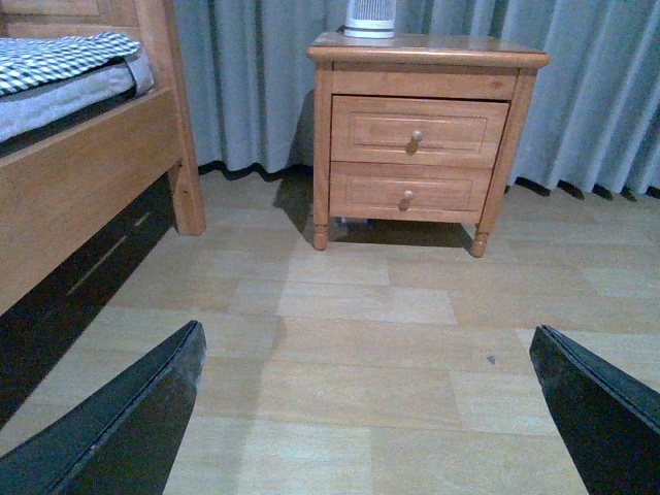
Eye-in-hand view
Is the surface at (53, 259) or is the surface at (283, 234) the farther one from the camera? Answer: The surface at (283, 234), I'd say.
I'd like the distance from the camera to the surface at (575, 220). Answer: Maybe 1265 mm.
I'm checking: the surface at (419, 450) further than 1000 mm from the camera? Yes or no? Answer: No
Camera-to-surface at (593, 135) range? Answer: Somewhere near 1296 mm.
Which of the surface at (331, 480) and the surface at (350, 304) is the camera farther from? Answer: The surface at (350, 304), I'd say.
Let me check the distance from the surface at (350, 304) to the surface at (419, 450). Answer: Looks like 357 mm.
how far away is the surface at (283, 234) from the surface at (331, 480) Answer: The distance is about 705 mm.
